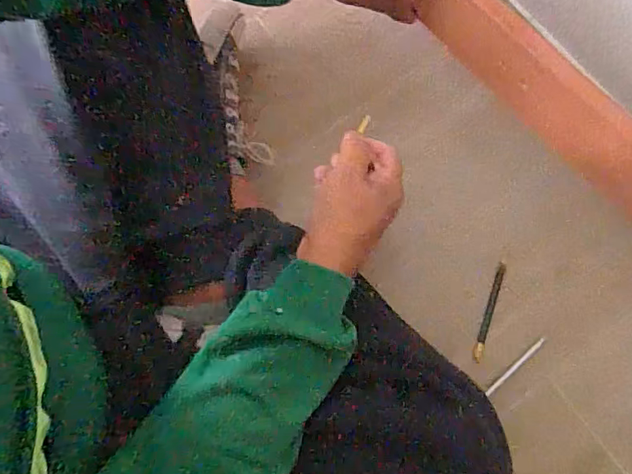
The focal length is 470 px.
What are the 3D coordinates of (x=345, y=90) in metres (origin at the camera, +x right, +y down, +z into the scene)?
(0.044, -0.199, 0.641)

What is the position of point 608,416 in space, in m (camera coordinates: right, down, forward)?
(0.340, 0.209, 0.503)

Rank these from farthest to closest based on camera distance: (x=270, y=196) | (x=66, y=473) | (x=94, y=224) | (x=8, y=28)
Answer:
(x=270, y=196)
(x=94, y=224)
(x=8, y=28)
(x=66, y=473)

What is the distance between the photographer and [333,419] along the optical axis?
367 mm

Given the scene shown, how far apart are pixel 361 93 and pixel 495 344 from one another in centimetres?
36.8

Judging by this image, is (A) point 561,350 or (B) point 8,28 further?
(A) point 561,350

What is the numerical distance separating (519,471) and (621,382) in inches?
6.20

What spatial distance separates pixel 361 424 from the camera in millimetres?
369

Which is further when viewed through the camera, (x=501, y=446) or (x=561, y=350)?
(x=561, y=350)

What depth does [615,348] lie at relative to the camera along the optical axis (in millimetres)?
508

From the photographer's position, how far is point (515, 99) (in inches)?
20.40

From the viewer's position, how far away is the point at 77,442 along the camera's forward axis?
0.383 m

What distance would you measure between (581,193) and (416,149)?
0.209m

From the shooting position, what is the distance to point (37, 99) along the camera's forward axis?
0.458 meters

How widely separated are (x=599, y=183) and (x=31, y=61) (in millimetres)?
569

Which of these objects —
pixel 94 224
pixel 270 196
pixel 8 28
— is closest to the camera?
pixel 8 28

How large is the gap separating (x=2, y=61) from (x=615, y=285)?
0.650 metres

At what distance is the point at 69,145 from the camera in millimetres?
476

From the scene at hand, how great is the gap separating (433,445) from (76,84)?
1.447 feet

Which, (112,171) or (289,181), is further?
(289,181)

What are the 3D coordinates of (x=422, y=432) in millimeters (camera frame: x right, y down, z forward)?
(88, 158, 373)

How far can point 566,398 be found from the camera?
516 millimetres

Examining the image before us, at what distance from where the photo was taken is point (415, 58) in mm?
613
